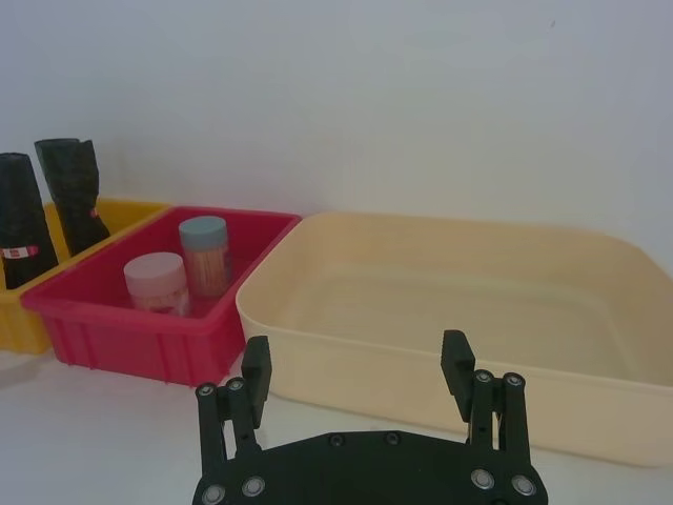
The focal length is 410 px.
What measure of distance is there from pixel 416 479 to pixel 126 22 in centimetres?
57.1

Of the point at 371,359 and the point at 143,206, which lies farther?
the point at 143,206

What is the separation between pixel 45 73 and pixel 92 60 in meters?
0.073

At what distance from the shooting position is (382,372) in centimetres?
29.4

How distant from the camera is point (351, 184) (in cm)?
51.0

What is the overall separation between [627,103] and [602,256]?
155 mm

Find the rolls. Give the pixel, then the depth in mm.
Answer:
[24, 219], 392 mm

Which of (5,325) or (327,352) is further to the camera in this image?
(5,325)

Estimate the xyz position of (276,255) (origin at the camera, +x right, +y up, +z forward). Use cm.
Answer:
(-6.1, -0.3, 40.7)

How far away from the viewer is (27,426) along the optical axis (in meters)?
0.316

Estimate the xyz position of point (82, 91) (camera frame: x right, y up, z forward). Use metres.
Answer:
(-0.334, 0.211, 0.534)

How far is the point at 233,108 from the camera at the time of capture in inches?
19.85

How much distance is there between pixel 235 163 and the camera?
0.539m

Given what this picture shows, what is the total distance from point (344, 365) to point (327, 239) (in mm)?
232

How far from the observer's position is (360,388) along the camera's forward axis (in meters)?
0.308

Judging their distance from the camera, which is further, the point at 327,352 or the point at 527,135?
the point at 527,135

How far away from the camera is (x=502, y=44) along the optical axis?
15.81 inches

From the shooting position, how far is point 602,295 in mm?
447
